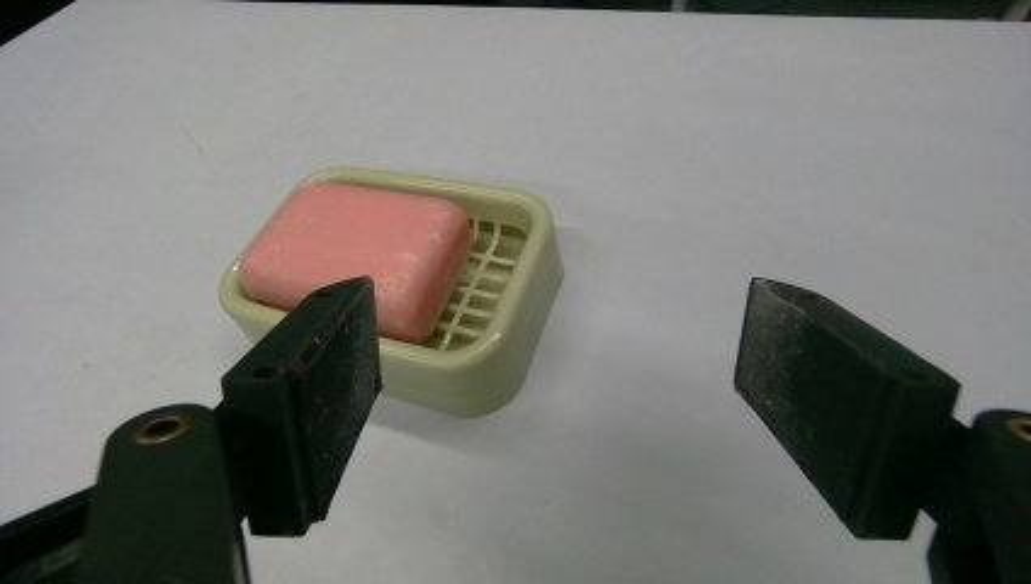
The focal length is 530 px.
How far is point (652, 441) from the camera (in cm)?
17.7
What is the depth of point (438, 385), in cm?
17.8
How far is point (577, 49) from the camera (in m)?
0.328
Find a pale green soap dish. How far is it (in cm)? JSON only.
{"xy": [455, 373], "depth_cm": 17.1}
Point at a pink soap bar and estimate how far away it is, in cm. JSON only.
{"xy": [346, 232], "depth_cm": 19.4}
